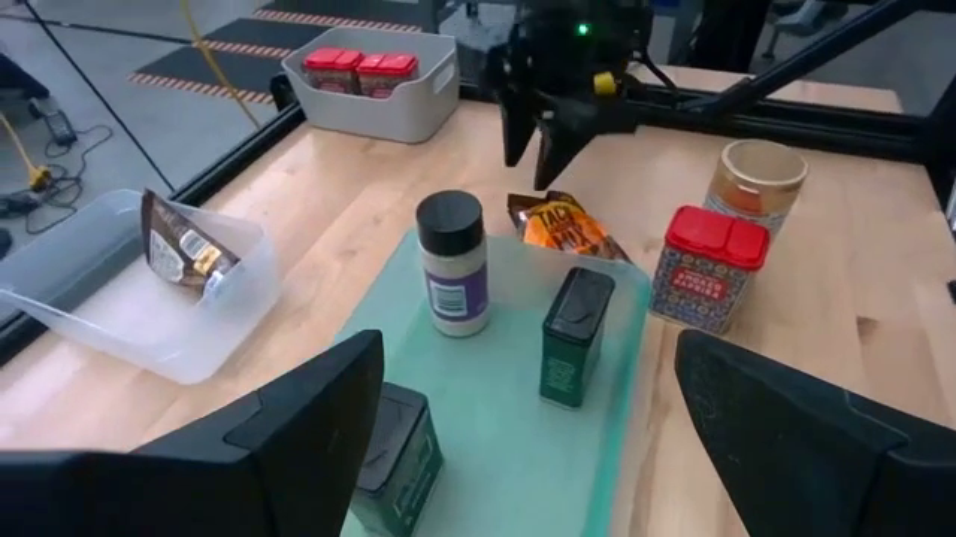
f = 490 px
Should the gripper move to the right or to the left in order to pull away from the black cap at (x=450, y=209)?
Right.
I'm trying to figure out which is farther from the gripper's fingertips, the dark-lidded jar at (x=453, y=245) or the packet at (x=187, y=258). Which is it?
The packet.
